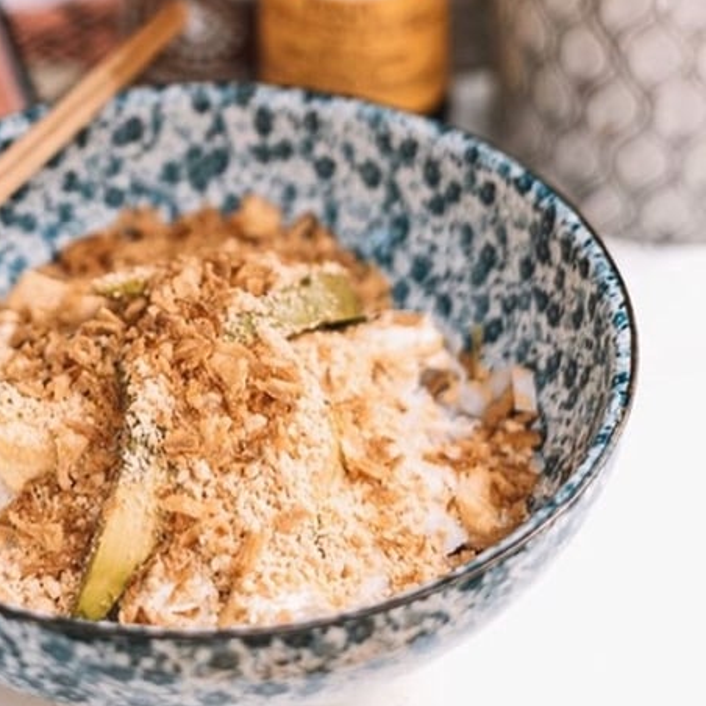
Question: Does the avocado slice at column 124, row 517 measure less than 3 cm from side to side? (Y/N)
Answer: Y

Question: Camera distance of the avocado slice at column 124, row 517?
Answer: 60.4 cm

